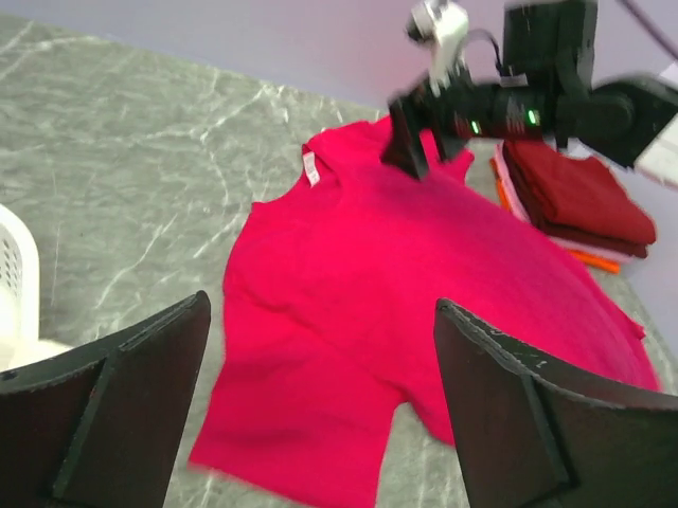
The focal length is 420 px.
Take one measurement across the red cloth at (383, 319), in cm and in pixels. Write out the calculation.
True size ≈ 40.7 cm
Edge pixels: (309, 141), (431, 433)
Size in pixels = √((431 − 309)² + (433 − 141)²) = 316 px
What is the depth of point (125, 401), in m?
0.09
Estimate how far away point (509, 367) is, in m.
0.09
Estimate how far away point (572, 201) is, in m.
0.66
